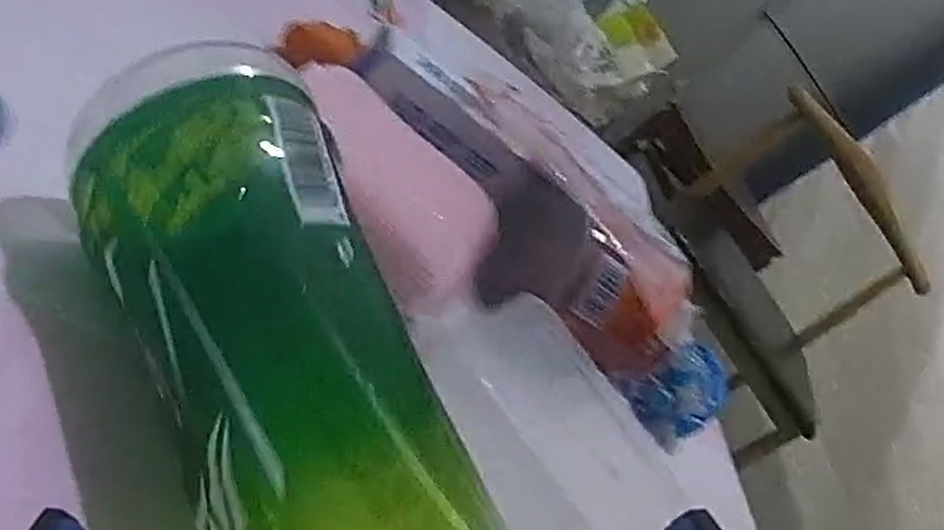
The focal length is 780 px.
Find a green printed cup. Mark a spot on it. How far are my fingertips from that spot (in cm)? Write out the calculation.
Where the fingertips would meet: pixel (363, 519), depth ≈ 13.1 cm
Green printed cup: pixel (347, 519), depth ≈ 14.1 cm
Forward = object depth - fingertip depth = 14.1 - 13.1 = 1.0 cm
Right of the fingertips ≈ -0.3 cm
Down from the fingertips ≈ 0.3 cm
Distance = √(forward² + right² + down²) = √(1.0² + (-0.3)² + 0.3²) = 1.1 cm
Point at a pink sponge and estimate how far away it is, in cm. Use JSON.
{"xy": [430, 224], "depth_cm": 28.9}
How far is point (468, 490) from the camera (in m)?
0.15
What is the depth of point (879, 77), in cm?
168.8
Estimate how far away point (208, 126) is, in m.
0.17
